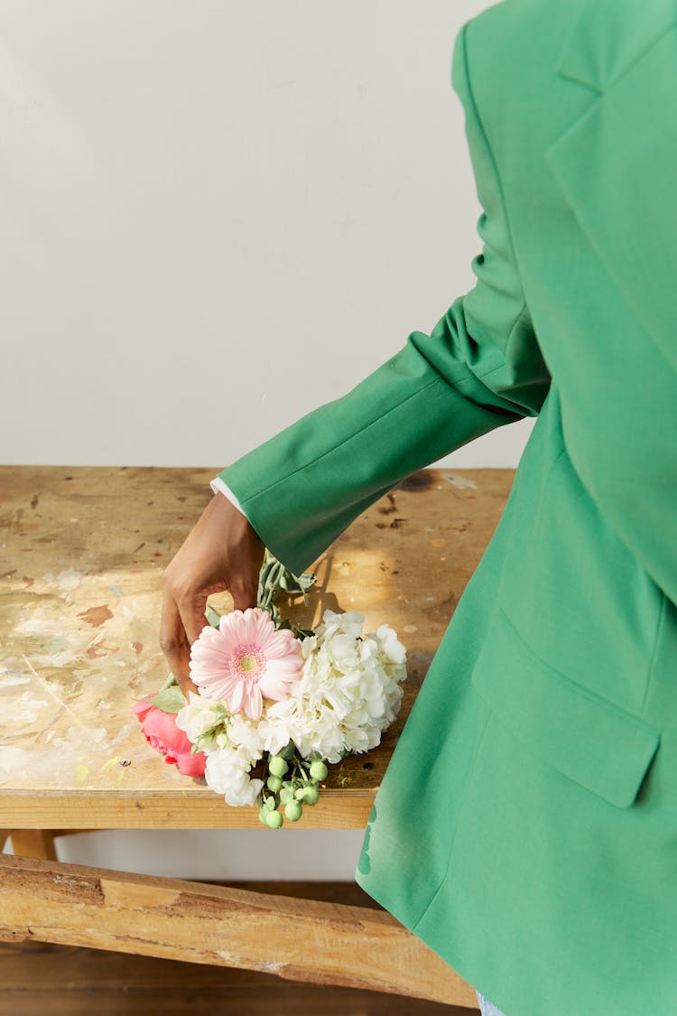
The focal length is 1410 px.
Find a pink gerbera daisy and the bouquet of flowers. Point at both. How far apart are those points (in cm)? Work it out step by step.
Pink gerbera daisy: at (245, 660), depth ~ 117.2 cm
Bouquet of flowers: at (277, 699), depth ~ 116.9 cm
Offset across the image ~ 4.1 cm
Depth offset = 117.2 - 116.9 = 0.3 cm
Straight-line distance = sqrt(offset across the image**2 + depth offset**2) = sqrt(4.1**2 + 0.3**2) = 4.1 cm
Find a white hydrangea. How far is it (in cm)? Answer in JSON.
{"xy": [310, 707], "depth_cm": 116.4}
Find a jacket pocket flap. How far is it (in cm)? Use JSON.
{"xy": [563, 717], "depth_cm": 96.6}
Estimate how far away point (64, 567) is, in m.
1.539
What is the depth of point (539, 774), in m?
1.003
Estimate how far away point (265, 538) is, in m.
1.111
